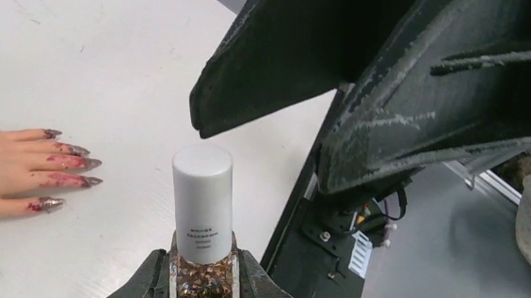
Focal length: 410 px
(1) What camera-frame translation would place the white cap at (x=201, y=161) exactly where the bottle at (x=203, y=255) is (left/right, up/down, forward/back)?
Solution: 0.1 cm right; 2.5 cm down; 1.2 cm forward
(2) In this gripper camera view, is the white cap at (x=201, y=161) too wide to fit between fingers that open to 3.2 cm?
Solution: Nope
